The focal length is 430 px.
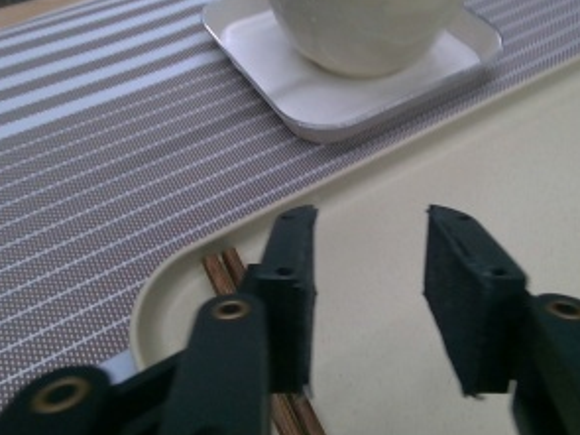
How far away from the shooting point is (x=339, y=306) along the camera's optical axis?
0.565ft

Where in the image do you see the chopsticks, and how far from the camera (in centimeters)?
(227, 272), 18.1 centimeters

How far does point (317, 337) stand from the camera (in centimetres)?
16.6

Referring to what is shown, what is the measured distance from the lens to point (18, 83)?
0.905 ft

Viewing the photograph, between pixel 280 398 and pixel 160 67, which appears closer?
pixel 280 398

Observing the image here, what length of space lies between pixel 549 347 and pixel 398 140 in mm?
180

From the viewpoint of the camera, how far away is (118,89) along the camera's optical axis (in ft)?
0.874

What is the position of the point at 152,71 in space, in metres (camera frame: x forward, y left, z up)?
(0.275, 0.085, 0.091)

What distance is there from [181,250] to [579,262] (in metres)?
0.169

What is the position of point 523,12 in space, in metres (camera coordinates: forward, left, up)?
(0.293, -0.169, 0.148)

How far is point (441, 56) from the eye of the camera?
10.26 inches

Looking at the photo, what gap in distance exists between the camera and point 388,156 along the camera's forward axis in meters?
0.203

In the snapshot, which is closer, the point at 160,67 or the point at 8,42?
the point at 160,67

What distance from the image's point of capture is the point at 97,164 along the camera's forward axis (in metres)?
0.231

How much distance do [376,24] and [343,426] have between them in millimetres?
175

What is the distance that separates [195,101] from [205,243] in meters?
0.110

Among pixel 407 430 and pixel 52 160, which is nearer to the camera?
pixel 407 430

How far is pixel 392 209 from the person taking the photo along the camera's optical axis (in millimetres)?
197
